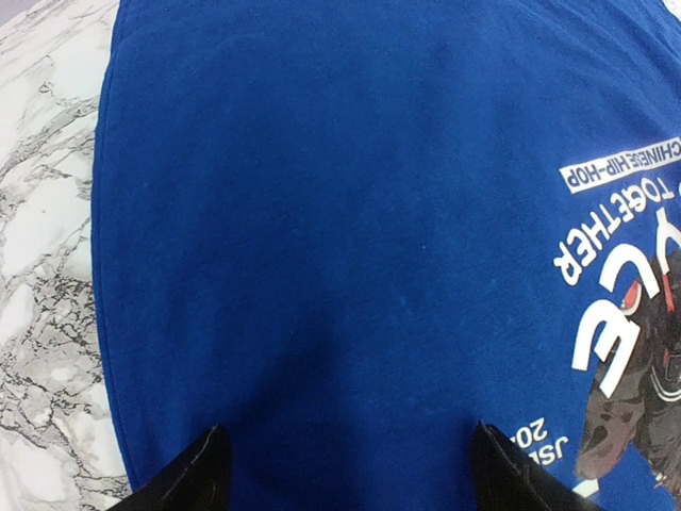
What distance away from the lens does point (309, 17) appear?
0.14 m

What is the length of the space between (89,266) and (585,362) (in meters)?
0.18

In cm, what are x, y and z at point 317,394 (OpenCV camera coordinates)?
(-0.8, 3.8, 9.9)

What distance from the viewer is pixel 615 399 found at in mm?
98

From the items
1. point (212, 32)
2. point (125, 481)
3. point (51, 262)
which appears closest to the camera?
point (125, 481)

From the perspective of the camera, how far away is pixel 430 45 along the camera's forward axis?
0.454 ft

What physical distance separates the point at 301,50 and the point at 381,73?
37 mm

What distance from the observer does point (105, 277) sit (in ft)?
0.35

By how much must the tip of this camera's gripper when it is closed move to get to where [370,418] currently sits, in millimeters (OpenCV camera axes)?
(6, -8, 4)

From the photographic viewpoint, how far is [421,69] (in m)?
0.13

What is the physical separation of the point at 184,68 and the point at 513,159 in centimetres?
14.4

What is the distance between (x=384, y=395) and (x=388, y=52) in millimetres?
134

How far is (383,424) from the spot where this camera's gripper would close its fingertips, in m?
0.01

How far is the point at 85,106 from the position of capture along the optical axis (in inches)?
5.19

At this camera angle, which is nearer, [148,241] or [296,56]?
[148,241]

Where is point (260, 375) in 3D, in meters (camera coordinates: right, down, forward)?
(-0.025, 0.033, 0.100)

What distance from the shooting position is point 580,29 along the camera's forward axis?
6.02 inches

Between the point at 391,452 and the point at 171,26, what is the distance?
0.21 m

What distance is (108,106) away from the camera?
12.9 centimetres

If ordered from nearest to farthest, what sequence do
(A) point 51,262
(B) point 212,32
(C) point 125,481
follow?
(C) point 125,481 < (A) point 51,262 < (B) point 212,32

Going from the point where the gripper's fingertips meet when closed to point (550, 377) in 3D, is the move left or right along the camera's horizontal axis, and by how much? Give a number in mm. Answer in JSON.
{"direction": "right", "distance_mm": 66}

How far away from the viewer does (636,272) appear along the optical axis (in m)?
0.11

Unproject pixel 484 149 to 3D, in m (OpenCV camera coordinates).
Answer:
(0.051, -0.042, 0.123)

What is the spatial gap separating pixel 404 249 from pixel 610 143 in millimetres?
116

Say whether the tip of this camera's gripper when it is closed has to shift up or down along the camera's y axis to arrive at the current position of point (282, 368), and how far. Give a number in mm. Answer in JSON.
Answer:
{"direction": "up", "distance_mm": 22}

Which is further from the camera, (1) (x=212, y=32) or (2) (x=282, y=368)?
(1) (x=212, y=32)
